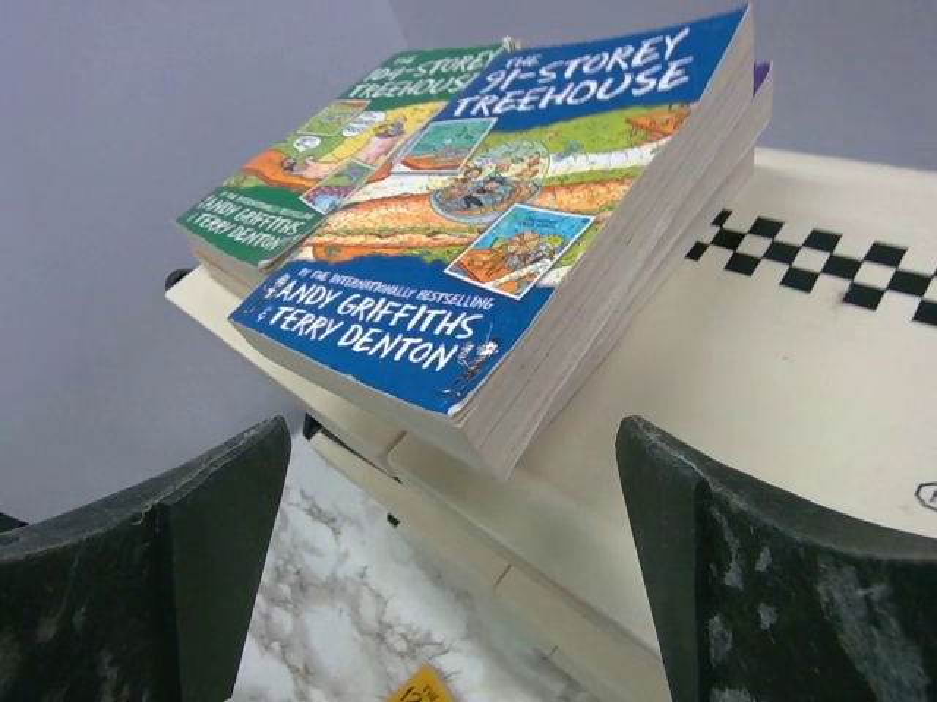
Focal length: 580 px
Prompt: Two claims: the checkered strip is to the left of the green book, or the checkered strip is to the right of the green book, from the camera's view. Which direction appears in the true claim: left or right?
Response: right

Prompt: If the arm must grab whichever item is horizontally nearer the left edge of the image, which does it take, the checkered strip or the green book?
Response: the green book

